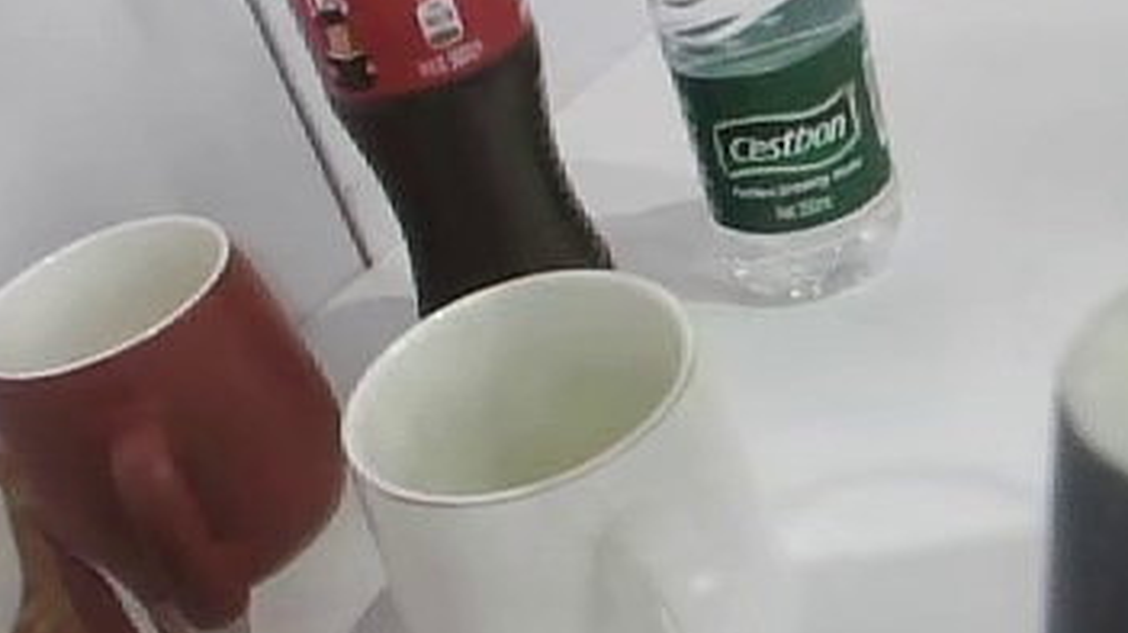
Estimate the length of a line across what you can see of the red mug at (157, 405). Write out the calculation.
Real size ≈ 11.5 cm
Endpoints: (56, 253), (271, 577)
Size in pixels = √((271 - 56)² + (577 - 253)²) = 389 px
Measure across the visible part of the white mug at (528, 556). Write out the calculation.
Real size ≈ 8.5 cm
Endpoints: (400, 607), (750, 470)
Size in pixels = √((750 - 400)² + (607 - 470)²) = 376 px
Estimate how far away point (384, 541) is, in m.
0.345
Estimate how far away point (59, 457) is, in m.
0.421
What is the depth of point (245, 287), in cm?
44.4
